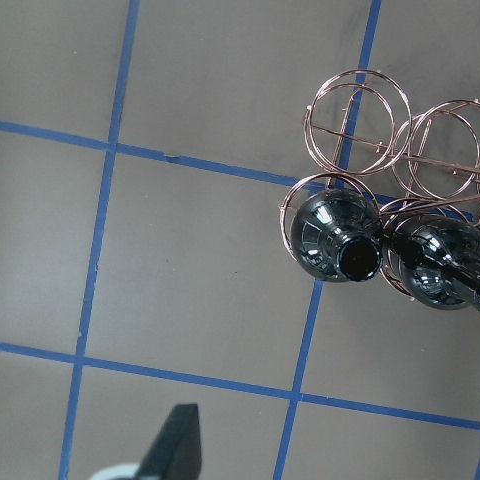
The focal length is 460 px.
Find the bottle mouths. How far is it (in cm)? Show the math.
Location: (360, 260)
Edges: (345, 275), (372, 242)
Apparent size = √((372 − 345)² + (275 − 242)²) = 43 px
Physical size ≈ 2.4 cm
Distance from the camera = focal length × physical size / apparent size = 460 × 2.4 / 43 = 25.7 cm
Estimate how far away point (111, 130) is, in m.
0.482
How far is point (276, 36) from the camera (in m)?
0.477
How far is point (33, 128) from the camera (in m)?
0.478
